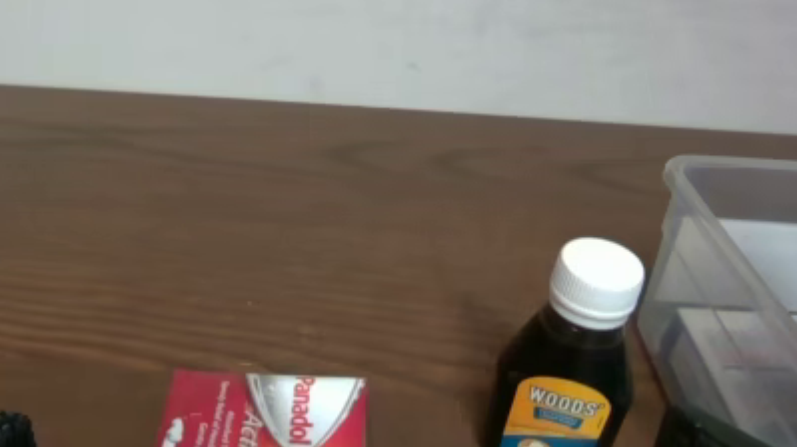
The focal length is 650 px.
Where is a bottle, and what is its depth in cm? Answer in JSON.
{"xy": [562, 380], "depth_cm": 24.7}
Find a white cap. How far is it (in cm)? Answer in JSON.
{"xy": [598, 274], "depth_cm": 23.0}
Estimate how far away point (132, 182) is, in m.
0.49
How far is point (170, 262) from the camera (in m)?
0.41
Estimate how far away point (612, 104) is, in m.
0.60
